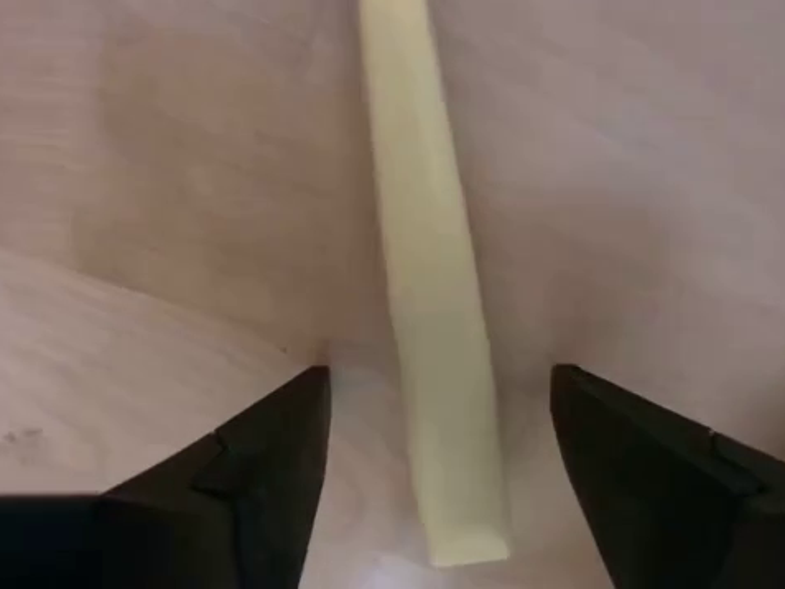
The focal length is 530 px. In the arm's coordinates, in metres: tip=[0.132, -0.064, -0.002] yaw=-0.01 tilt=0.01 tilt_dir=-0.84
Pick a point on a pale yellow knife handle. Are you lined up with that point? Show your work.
Pale yellow knife handle: pixel (436, 311)
Going straight down, the gripper lands at: (439, 385)
Offset right in the picture ~ -0.001 m
Offset up in the picture ~ 0.017 m
Picture right, in the arm's axes = (cos(yaw), sin(yaw)) = (cos(-0.01), sin(-0.01)) = (1.000, -0.010)
Picture up, in the arm's axes = (-sin(yaw), cos(yaw)) = (0.010, 1.000)
Move = offset right * picture right + offset up * picture up = -0.001 * (1.000, -0.010) + 0.017 * (0.010, 1.000) = (-0.001, 0.017) m
New position = tip + move = (0.132, -0.064) + (-0.001, 0.017) = (0.131, -0.047) m
Length of the move = sqrt((-0.001)**2 + 0.017**2) = 0.017 m
Lined up (within 0.02 m)? 0.017 < 0.02, so yes
